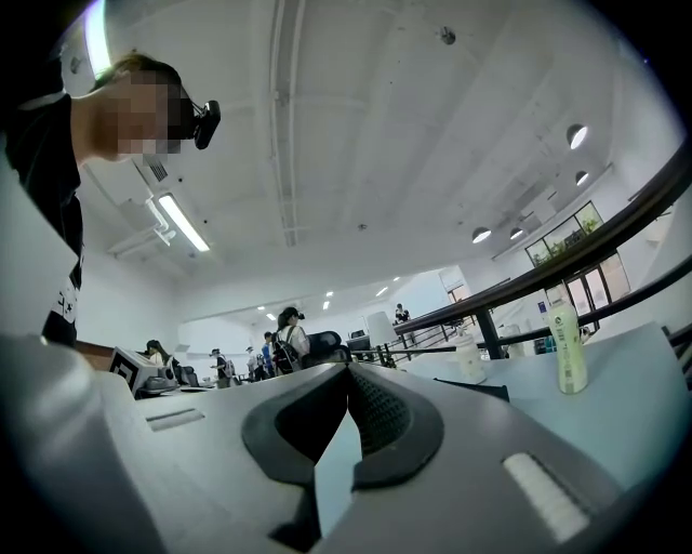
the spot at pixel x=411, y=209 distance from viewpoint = 3880 millimetres.
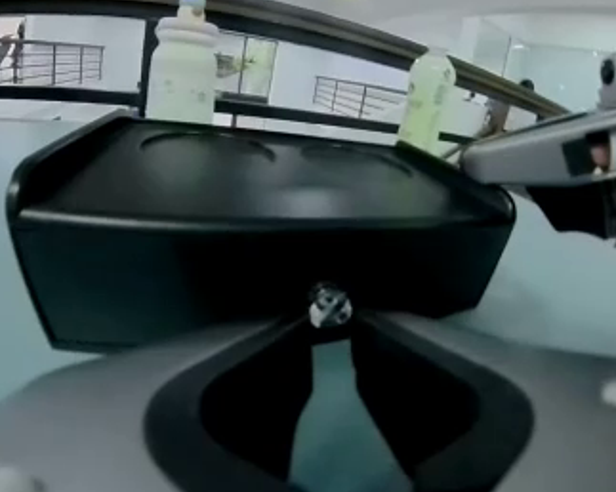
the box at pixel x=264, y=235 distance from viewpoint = 106 millimetres.
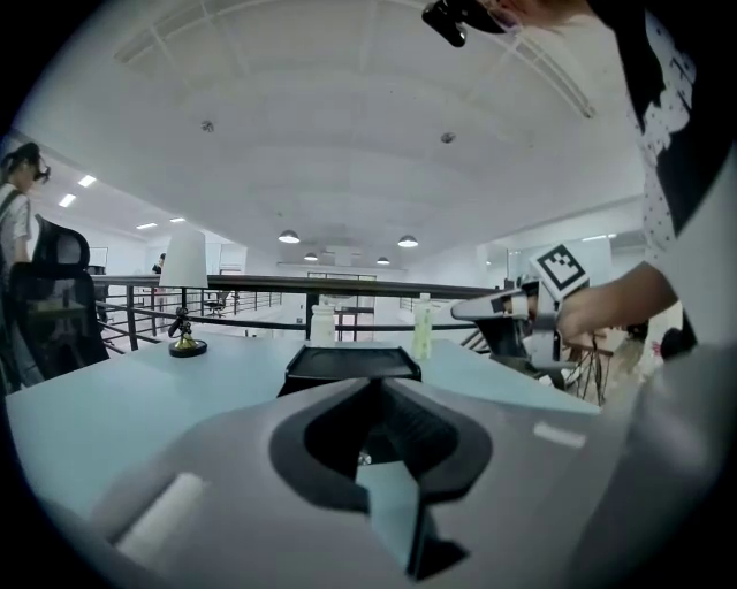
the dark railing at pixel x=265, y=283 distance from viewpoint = 744 millimetres.
